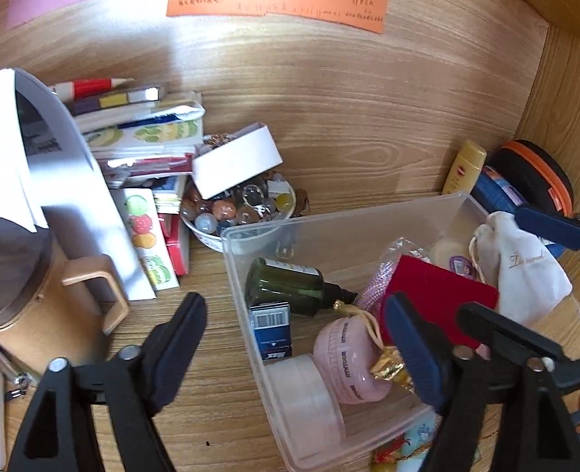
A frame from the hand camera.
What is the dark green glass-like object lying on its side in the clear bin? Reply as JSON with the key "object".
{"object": "bottle"}
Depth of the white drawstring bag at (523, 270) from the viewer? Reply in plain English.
14.7 centimetres from the camera.
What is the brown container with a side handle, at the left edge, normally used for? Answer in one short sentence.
It looks like a mug or jug, which is used for holding drinks.
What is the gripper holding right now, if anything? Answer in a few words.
Nothing, it looks empty.
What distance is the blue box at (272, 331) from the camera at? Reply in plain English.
Estimated at 18.6 centimetres.
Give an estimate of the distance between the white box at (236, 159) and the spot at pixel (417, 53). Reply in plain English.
Roughly 23.3 centimetres.
